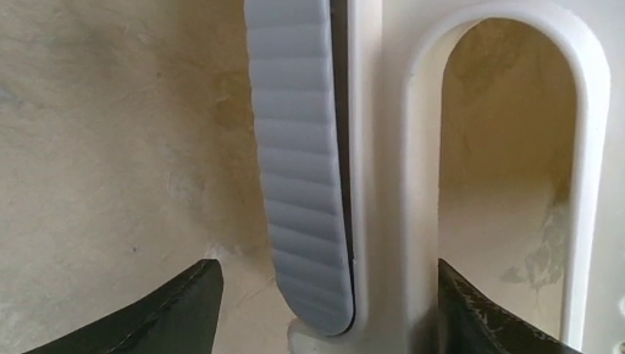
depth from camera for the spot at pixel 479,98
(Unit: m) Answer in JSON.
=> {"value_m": 0.310}
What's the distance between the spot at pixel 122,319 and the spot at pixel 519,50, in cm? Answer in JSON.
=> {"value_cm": 29.6}
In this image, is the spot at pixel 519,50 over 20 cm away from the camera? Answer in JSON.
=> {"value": true}
